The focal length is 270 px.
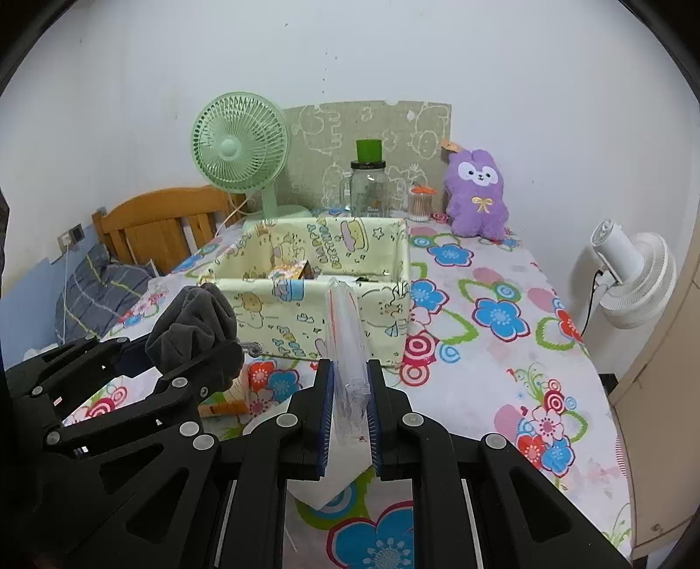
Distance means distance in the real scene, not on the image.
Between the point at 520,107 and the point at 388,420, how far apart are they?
71.5 centimetres

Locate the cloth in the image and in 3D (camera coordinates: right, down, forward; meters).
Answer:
(192, 319), at (-0.077, 0.010, 0.118)

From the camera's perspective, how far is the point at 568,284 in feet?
2.094

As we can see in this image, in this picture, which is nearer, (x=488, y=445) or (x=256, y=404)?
(x=488, y=445)

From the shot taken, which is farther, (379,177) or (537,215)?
(537,215)

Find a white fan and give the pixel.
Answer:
(630, 276)

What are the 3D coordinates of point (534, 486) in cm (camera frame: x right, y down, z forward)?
(4.7, 4.7, 4.3)

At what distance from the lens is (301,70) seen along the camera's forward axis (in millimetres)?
475

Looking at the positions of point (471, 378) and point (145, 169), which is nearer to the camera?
point (471, 378)

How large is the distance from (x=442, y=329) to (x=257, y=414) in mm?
216

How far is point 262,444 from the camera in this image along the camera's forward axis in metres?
0.066

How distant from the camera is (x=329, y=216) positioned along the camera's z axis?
24.94 inches

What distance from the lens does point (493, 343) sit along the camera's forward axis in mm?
269

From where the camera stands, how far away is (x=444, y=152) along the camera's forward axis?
1.777 ft

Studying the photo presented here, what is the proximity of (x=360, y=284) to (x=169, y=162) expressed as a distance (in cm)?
88.3

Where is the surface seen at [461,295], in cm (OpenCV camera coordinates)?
(15.5, -0.6, 34.5)

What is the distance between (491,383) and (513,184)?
55.4cm

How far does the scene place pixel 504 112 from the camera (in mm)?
437

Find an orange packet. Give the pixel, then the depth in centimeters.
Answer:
(222, 405), 20.7 centimeters

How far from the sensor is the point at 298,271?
0.328 metres

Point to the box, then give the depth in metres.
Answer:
(262,314), 0.234 metres
